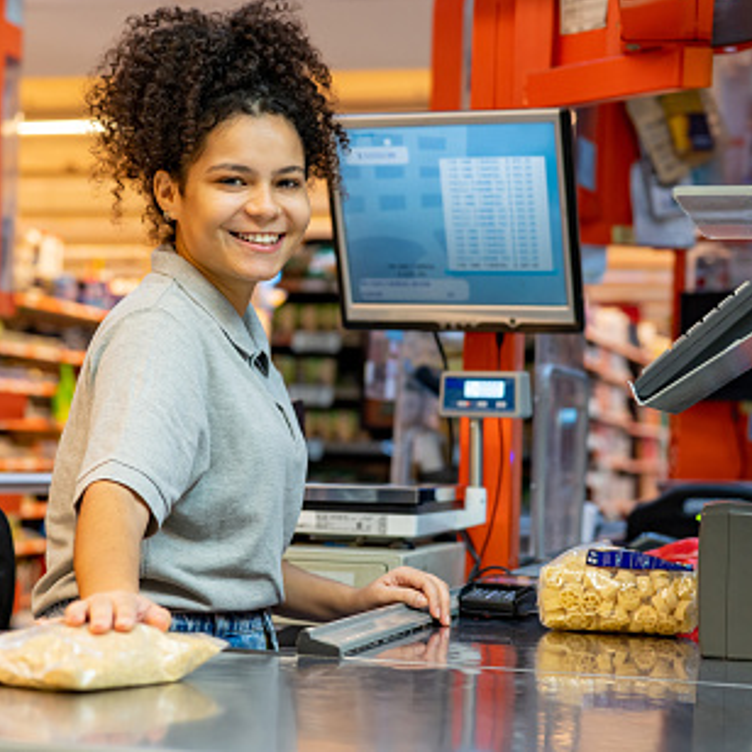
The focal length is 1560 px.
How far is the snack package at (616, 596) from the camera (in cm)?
217.6
